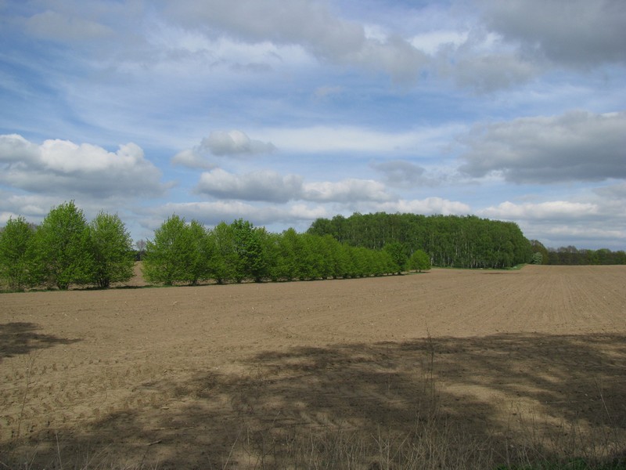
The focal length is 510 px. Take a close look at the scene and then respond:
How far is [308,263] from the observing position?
67500 millimetres

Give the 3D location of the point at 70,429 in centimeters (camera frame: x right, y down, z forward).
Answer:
(-339, 271, 708)

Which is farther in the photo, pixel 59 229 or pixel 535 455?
pixel 59 229

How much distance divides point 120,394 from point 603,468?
7460 mm

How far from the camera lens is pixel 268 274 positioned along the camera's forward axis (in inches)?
2359

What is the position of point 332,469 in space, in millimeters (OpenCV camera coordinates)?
(189, 2313, 5008)

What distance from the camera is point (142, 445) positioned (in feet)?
21.2

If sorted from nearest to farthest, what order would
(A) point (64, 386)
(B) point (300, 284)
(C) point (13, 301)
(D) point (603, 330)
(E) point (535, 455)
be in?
(E) point (535, 455) < (A) point (64, 386) < (D) point (603, 330) < (C) point (13, 301) < (B) point (300, 284)

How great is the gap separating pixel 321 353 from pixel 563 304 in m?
21.5

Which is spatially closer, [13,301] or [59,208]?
[13,301]

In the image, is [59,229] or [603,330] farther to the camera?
[59,229]

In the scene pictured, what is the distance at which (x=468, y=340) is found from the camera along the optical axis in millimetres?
15258

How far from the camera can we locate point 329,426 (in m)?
7.16

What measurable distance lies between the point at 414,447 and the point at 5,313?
21382mm

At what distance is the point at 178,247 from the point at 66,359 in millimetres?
36747

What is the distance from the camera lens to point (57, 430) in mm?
7039

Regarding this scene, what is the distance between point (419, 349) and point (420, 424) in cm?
623

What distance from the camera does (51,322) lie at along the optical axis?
1903 cm

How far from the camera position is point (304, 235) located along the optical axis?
67.9 meters

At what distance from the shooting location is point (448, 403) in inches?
326

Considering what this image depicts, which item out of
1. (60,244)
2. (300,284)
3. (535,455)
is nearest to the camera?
(535,455)

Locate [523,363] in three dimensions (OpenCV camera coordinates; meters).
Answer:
(4.79, 2.92, 11.58)

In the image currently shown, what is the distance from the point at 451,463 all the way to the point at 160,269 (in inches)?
1805
